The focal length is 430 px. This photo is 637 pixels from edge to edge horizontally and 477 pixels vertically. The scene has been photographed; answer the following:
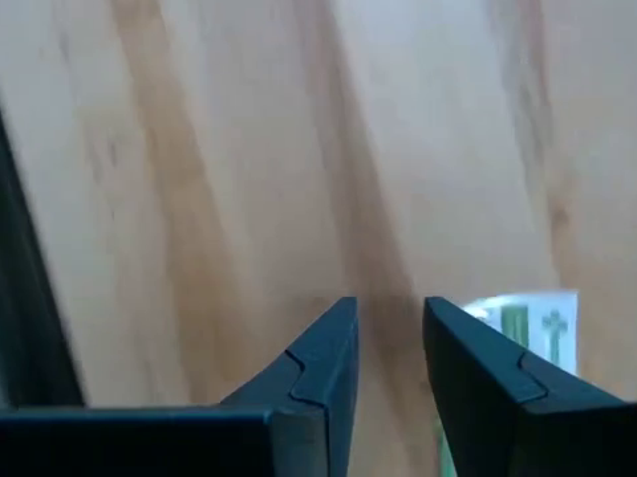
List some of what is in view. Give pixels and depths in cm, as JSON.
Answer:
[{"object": "green-and-white strip packet", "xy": [538, 326], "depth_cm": 10.7}]

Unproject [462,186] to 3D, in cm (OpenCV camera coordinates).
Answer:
(3.7, -1.4, 10.9)

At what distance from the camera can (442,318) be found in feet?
0.29

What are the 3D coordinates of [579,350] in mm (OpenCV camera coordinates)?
(68, 29, 106)

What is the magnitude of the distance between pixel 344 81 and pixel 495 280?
6.5 centimetres

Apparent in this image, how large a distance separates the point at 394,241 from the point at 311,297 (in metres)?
0.03

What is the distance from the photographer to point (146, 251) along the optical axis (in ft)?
0.40

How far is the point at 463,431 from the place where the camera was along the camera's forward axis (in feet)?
0.25

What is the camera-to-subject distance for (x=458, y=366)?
0.08m

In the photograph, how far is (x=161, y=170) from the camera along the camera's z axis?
120 millimetres

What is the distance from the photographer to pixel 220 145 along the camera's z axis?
0.12m

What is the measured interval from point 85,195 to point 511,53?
12.0 cm

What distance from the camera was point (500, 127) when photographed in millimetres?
106

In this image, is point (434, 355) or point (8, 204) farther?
point (8, 204)

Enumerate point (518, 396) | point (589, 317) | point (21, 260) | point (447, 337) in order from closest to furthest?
point (518, 396), point (447, 337), point (589, 317), point (21, 260)

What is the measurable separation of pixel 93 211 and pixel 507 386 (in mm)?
113

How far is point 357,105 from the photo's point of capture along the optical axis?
111 mm

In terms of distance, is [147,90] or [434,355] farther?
[147,90]
